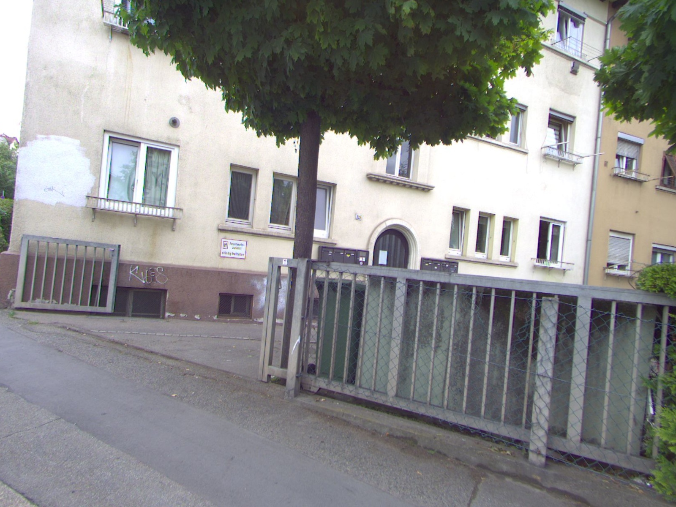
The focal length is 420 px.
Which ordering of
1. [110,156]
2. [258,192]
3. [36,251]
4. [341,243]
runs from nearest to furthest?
[36,251]
[110,156]
[258,192]
[341,243]

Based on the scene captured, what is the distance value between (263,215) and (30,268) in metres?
3.91

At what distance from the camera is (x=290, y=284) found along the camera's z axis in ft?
13.2

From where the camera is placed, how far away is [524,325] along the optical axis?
3.15m

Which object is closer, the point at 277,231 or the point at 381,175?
the point at 277,231

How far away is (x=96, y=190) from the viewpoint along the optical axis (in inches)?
274

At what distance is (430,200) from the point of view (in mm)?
10003

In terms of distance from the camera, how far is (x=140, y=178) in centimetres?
728

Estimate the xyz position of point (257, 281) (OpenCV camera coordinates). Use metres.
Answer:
(-1.57, 0.53, 8.09)

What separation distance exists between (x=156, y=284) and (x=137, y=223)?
107 centimetres

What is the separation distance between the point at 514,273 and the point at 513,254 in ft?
1.65

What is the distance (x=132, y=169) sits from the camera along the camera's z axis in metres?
7.37

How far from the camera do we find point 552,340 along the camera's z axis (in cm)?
279

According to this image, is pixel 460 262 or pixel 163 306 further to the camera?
pixel 460 262

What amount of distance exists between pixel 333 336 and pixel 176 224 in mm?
3548

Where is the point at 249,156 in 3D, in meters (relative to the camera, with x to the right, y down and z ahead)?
(-1.72, -1.80, 8.08)

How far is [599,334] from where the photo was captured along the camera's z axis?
2902 mm

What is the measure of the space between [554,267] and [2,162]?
7679 cm

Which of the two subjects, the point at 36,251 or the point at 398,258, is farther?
the point at 398,258

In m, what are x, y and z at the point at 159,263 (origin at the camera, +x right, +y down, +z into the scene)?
(-3.19, 0.18, 7.39)

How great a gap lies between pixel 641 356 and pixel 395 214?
23.2 feet

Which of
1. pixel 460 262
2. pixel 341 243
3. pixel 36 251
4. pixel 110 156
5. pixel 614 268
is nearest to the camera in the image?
pixel 36 251

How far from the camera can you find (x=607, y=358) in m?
2.83
